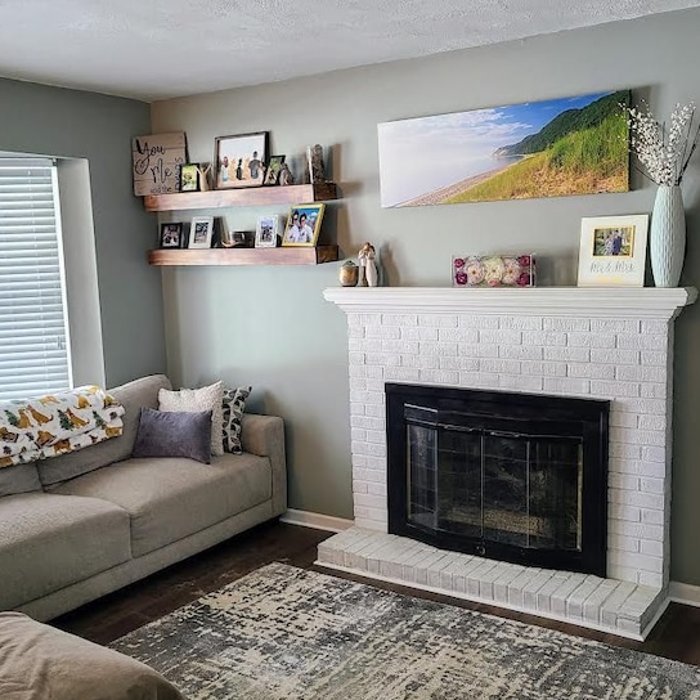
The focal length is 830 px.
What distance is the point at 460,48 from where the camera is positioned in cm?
372

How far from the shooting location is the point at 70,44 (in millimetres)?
3443

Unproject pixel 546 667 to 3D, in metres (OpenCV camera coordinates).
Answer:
(0.70, 1.14, 2.96)

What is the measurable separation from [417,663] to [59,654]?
1350 millimetres

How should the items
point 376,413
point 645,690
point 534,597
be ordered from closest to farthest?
point 645,690 → point 534,597 → point 376,413

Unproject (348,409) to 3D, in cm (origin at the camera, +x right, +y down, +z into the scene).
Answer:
(-1, 31, 433)

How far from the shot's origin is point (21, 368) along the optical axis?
4.52 m

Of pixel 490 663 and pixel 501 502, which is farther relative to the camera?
pixel 501 502

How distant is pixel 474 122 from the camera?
372cm

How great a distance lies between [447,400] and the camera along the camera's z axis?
387 centimetres

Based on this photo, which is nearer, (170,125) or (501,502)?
(501,502)

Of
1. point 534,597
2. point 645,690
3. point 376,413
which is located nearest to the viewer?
point 645,690

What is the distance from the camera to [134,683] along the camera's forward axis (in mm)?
2150

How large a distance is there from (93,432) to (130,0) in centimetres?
210

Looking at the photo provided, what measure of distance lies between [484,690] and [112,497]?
1.85 m

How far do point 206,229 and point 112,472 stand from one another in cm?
145

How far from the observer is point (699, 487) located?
340cm

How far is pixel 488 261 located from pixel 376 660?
5.72 ft

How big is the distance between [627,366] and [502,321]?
0.58m

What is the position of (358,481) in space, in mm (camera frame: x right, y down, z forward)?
(43, 671, 4226)

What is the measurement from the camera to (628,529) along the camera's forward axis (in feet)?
11.3

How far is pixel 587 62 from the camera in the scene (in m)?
3.44

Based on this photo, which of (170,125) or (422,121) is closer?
(422,121)
